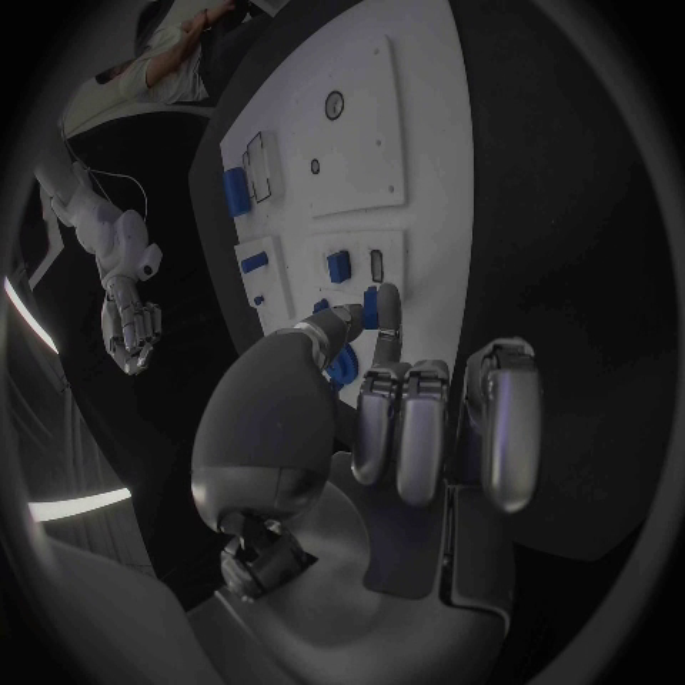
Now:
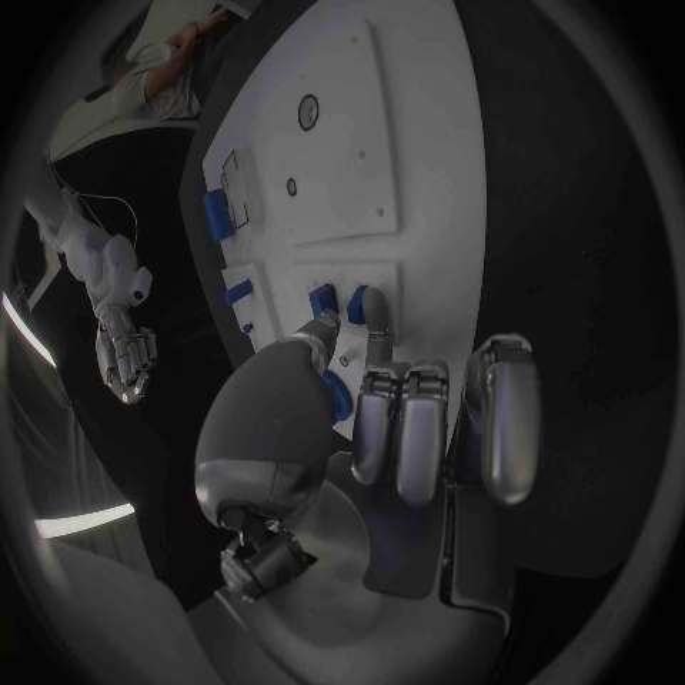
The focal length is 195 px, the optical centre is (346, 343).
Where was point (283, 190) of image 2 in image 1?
[306, 169]
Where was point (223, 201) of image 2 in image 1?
[241, 179]
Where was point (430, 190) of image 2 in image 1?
[431, 173]
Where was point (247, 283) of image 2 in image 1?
[262, 255]
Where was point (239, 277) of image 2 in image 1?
[253, 250]
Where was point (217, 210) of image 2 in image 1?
[237, 186]
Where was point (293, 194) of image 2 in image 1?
[316, 173]
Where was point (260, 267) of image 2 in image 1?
[276, 240]
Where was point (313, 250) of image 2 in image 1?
[330, 222]
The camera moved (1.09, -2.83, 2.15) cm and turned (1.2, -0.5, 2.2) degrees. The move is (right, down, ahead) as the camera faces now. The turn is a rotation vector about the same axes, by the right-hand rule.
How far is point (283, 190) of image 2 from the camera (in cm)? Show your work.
Same point in image 1: (306, 169)
Lens distortion: too large to triangulate
Depth by eye ≈ 14.5 cm
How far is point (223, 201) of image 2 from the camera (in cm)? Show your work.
Same point in image 1: (241, 179)
Lens distortion: too large to triangulate
Depth by eye ≈ 21.0 cm
